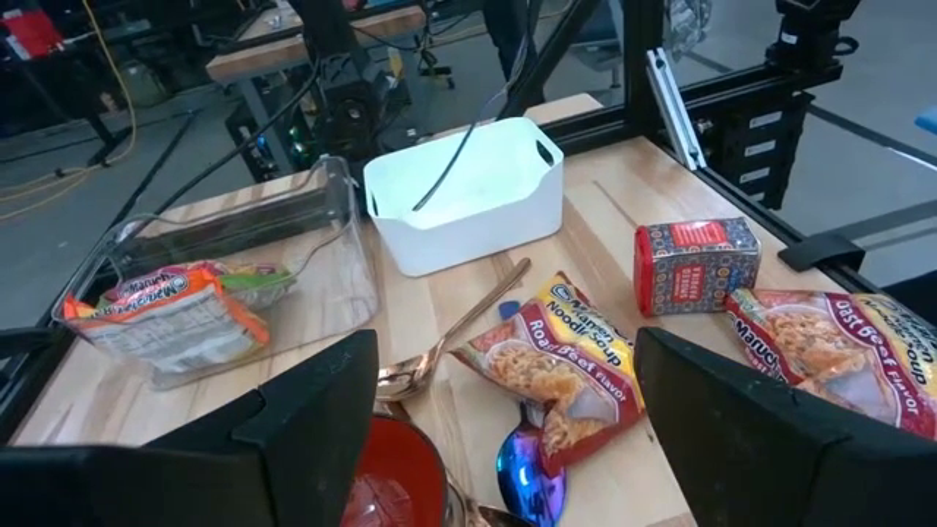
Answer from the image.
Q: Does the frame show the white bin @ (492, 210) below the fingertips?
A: No.
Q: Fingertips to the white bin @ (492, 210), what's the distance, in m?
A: Measured at the fingertips, my distance to the white bin is 0.355 m.
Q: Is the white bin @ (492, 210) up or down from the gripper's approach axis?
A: For pointing at the white bin @ (492, 210), the required vertical shift in the gripper frame is down.
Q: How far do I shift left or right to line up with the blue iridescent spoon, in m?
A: Compared with the fingertips, the blue iridescent spoon sits off to the side by 0.027 m right.
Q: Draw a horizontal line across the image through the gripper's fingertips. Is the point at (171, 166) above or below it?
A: In the image, the point at (171, 166) is above the gripper's fingertips.
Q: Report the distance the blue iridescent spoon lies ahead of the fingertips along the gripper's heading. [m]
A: To be level with the blue iridescent spoon, the gripper must still advance 0.130 m.
